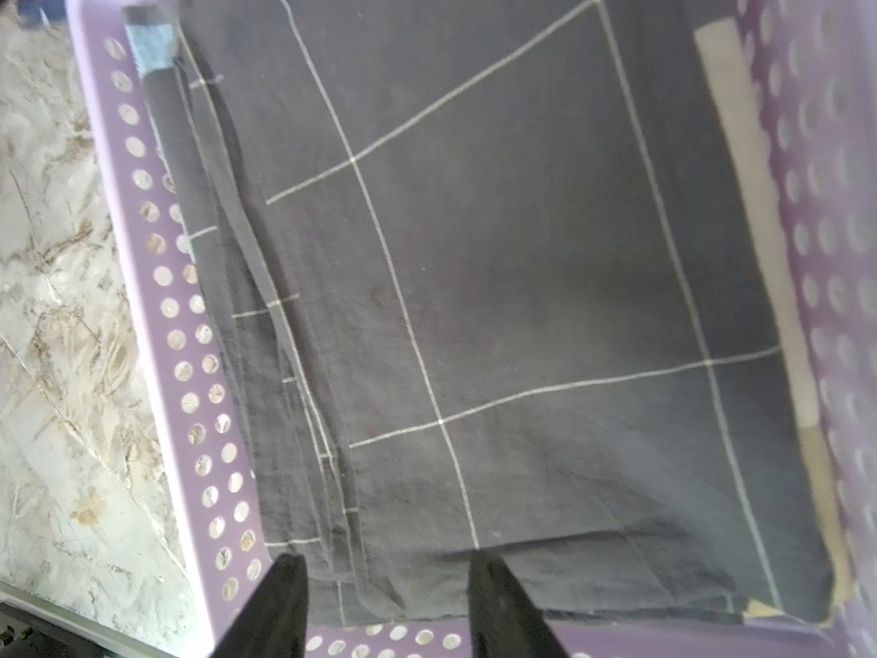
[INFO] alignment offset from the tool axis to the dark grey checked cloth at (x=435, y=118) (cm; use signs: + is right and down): 1.4, -7.9
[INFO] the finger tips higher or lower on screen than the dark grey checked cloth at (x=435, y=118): lower
